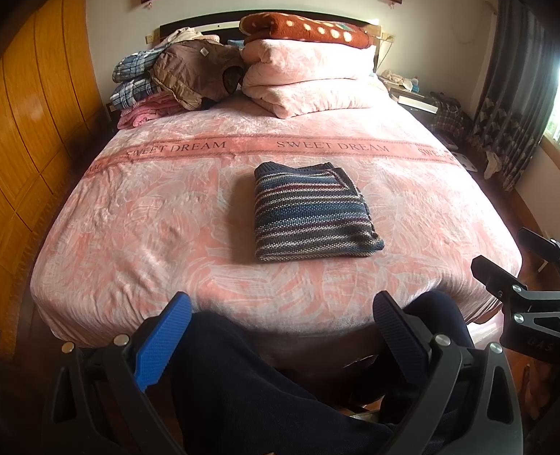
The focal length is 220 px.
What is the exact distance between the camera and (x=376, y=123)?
0.867m

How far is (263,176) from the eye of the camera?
50.6 centimetres

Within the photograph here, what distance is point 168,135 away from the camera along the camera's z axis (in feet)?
2.483

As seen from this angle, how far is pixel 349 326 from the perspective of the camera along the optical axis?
374 mm

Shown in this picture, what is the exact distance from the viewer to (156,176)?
592mm

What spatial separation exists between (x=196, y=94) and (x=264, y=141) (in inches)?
18.85

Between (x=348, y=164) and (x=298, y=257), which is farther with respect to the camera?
(x=348, y=164)

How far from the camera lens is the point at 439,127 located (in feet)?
5.761

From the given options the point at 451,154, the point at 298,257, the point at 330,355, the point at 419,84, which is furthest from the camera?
the point at 419,84

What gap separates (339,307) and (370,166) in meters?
0.470

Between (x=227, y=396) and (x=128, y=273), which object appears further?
(x=128, y=273)

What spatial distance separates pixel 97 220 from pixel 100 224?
0.030 metres

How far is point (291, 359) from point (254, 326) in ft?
0.616

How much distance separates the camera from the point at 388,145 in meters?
0.751

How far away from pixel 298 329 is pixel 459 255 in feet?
1.464

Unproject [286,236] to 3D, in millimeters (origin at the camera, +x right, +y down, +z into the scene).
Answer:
(12, 16, 411)

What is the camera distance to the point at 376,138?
0.772 meters

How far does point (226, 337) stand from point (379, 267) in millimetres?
320

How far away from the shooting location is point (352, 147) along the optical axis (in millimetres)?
715

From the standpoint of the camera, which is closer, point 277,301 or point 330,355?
point 277,301

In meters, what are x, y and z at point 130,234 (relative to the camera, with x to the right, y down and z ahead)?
(-0.363, 0.015, 0.452)

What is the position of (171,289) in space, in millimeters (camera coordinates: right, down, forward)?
(-195, 111, 353)

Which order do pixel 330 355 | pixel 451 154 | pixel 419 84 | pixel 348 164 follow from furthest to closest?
1. pixel 419 84
2. pixel 451 154
3. pixel 348 164
4. pixel 330 355
